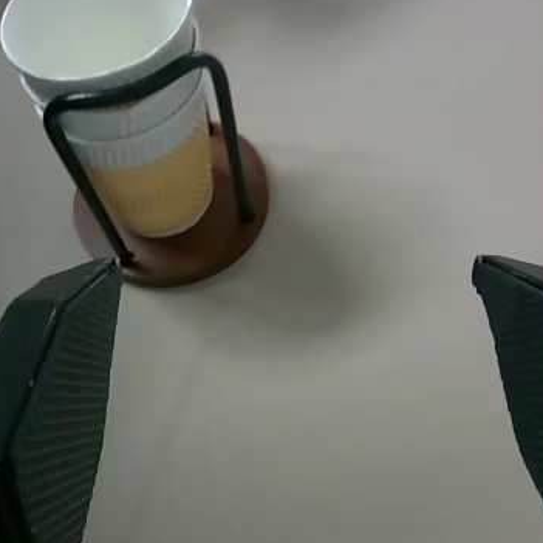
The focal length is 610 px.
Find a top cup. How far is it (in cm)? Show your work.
Pixel: (102, 19)
Edge pixels: (2, 41), (190, 1)
Size in the image = sqrt((190 - 2)^2 + (41 - 1)^2) = 192 px
True size ≈ 6.7 cm
Depth = focal length * true size / size in the image = 610 * 6.7 / 192 = 21.3 cm
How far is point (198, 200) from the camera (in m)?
0.29
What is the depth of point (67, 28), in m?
0.22
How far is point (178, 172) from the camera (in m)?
0.26
